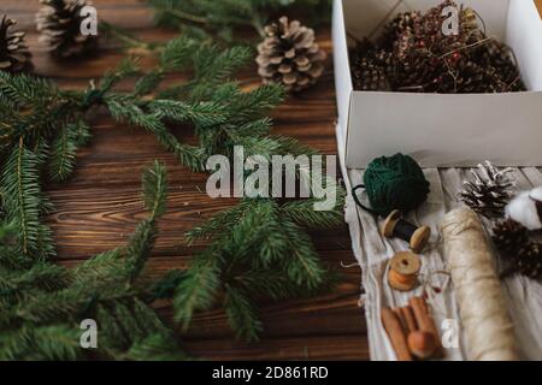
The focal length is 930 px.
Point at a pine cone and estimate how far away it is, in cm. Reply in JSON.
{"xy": [290, 55], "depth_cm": 100.6}
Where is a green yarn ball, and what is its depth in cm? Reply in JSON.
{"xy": [395, 184], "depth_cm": 86.0}
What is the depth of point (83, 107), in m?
0.993
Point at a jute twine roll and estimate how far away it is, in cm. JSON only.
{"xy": [477, 289], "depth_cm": 80.0}
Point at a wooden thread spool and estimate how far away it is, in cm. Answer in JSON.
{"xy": [406, 231], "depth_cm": 85.8}
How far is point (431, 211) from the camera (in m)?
0.894
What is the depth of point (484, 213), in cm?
88.4
